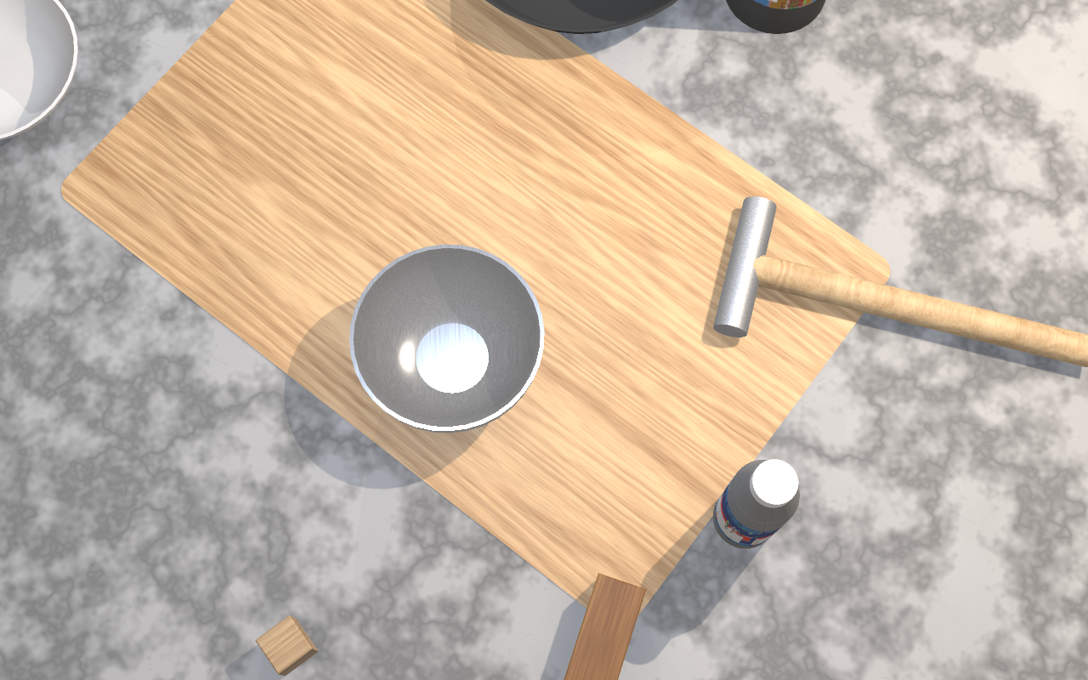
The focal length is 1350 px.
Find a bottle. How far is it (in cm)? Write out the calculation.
Location: (756, 503)
Edges: (733, 478), (781, 526)
Size in the image = √((781 − 733)² + (526 − 478)²) = 68 px
True size ≈ 4.5 cm
Distance = focal length × true size ÷ size in the image = 1350 × 4.5 ÷ 68 = 89.3 cm
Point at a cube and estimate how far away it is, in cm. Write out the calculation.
Location: (286, 645)
Edges: (268, 659), (305, 632)
Size in the image = √((305 − 268)² + (659 − 632)²) = 46 px
True size ≈ 3.2 cm
Distance = focal length × true size ÷ size in the image = 1350 × 3.2 ÷ 46 = 93.9 cm
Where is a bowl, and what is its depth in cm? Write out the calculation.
Location: (446, 338)
Edges: (368, 285), (526, 390)
Size in the image = √((526 − 368)² + (390 − 285)²) = 190 px
True size ≈ 14.3 cm
Distance = focal length × true size ÷ size in the image = 1350 × 14.3 ÷ 190 = 101.6 cm
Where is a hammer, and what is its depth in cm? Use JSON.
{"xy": [869, 297], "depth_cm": 104.2}
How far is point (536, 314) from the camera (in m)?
1.00
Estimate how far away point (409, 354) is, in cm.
105.0
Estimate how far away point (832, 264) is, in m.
1.08
